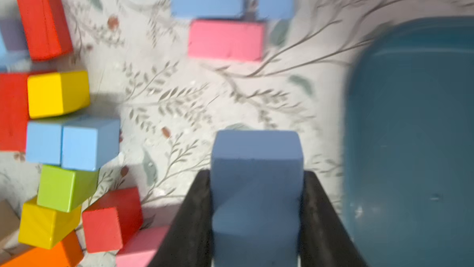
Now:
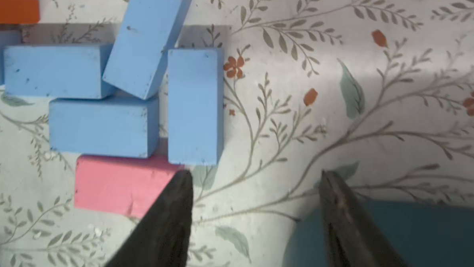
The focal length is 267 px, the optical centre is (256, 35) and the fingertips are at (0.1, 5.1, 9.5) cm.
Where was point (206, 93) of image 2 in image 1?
out of view
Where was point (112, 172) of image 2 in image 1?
[217, 28]
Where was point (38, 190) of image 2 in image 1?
[153, 57]
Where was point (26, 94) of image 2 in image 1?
out of view
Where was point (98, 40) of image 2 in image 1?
out of view
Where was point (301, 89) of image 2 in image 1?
out of view
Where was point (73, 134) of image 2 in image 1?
[189, 3]
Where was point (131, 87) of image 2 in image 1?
out of view
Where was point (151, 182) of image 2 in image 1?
[244, 33]
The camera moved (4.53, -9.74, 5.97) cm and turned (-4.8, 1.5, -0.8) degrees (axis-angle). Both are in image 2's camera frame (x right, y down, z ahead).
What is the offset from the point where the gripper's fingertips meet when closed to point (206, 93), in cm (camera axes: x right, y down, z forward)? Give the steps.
In image 1: out of view, so can't triangulate
Estimated depth ≈ 14.9 cm
Right of the camera ≈ -2.8 cm
Down from the camera ≈ 3.0 cm
Offset = (right, down, depth) - fingertips = (-2.8, 3.0, 14.9) - (0.1, 5.1, 9.5) = (-2.9, -2.1, 5.4) cm
Between the fingers? no
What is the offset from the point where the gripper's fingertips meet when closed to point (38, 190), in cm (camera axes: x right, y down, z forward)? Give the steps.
In image 1: (153, 57)
Lens distortion: small
With the camera's turn undone = (153, 57) rotated by (4.8, -1.5, 0.8) degrees = (145, 33)
Shift in y = 33 - 190 = -157 px
Pixels from centre = 33 - 35 = -2 px
Depth = (focal length * move down - pixels from centre * move ahead) / shift = (267 * (-9.74) - (-2) * 5.97) / (-157) = (-2600.58 - (-11.94)) / (-157) = -2588.64 / (-157) = 16.5 cm
Right of the camera ≈ -13.5 cm
Down from the camera ≈ 8.9 cm
Offset = (right, down, depth) - fingertips = (-13.5, 8.9, 16.5) - (0.1, 5.1, 9.5) = (-13.6, 3.8, 7.0) cm
Between the fingers? no
